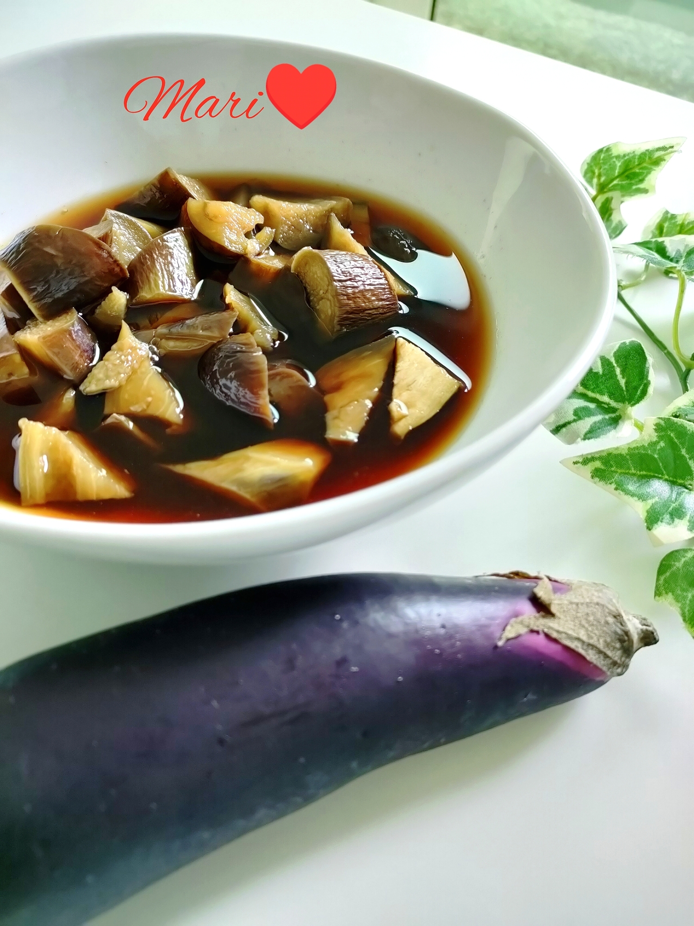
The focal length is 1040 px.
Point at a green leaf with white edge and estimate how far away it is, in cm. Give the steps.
Pixel: (605, 394)
Opposite edges: (560, 440), (646, 353)
Size in the image = √((646 − 560)² + (440 − 353)²) = 122 px
Actual size ≈ 3.3 cm
Depth = focal length × actual size / size in the image = 1040 × 3.3 / 122 = 28.1 cm
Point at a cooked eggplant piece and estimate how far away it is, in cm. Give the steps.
Pixel: (263, 473)
Opposite edges: (166, 467), (325, 466)
Size in the image = √((325 − 166)² + (467 − 466)²) = 159 px
Actual size ≈ 3.9 cm
Depth = focal length × actual size / size in the image = 1040 × 3.9 / 159 = 25.5 cm
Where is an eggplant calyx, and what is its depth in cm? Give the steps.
Pixel: (585, 624)
Opposite edges: (513, 618), (654, 642)
Size in the image = √((654 − 513)² + (642 − 618)²) = 143 px
Actual size ≈ 3.3 cm
Depth = focal length × actual size / size in the image = 1040 × 3.3 / 143 = 24.0 cm
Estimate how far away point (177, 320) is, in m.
0.298
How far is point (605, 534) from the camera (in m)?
0.274
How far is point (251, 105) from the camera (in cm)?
36.0
